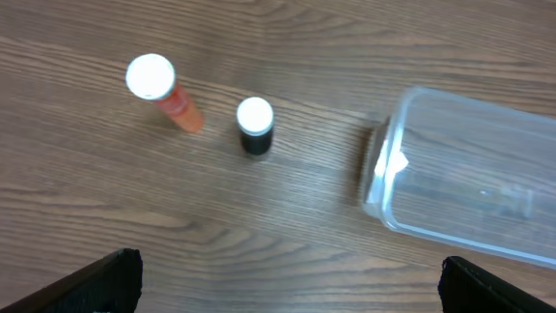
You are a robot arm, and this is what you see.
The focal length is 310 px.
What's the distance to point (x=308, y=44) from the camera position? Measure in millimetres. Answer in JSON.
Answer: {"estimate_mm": 386}
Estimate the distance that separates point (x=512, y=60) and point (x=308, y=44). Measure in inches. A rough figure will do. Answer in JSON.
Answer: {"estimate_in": 11}
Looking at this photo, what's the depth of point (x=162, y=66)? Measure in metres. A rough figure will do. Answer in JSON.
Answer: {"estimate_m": 0.23}
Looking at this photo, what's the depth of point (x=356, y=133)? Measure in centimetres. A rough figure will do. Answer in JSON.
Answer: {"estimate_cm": 37}
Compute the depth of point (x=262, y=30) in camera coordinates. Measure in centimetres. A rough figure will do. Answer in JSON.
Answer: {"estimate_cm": 39}
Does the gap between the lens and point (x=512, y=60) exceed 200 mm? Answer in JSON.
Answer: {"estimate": true}
